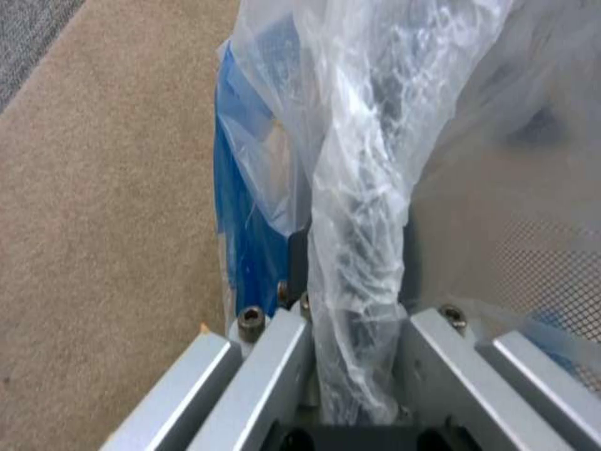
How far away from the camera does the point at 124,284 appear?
33.5cm

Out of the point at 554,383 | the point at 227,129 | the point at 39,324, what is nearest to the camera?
the point at 554,383

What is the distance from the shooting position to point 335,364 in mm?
88

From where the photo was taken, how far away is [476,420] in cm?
6.6

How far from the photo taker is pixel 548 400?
6.7 centimetres

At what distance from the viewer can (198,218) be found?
370 mm

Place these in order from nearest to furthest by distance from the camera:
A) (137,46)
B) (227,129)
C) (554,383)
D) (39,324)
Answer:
1. (554,383)
2. (227,129)
3. (39,324)
4. (137,46)

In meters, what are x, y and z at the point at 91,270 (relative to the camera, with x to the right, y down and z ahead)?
(-0.227, 0.035, 0.332)

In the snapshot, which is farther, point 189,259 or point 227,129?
point 189,259

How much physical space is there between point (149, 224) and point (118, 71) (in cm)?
16.5

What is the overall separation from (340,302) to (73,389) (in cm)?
34.6

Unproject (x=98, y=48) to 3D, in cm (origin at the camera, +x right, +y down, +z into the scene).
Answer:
(-25.9, -17.6, 39.2)

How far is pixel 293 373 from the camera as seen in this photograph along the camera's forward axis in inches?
3.29

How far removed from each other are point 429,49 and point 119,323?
0.352 m

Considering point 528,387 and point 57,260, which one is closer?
point 528,387

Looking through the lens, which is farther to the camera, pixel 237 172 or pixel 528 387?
pixel 237 172

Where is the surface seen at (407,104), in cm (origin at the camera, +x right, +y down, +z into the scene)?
(3.1, -2.7, 8.6)

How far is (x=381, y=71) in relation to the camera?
0.086 m

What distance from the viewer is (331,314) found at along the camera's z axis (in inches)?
3.46

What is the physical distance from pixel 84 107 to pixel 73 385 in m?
0.243

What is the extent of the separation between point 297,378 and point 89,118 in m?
0.402

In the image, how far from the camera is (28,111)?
0.359 metres

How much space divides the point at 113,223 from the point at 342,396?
1.129 feet
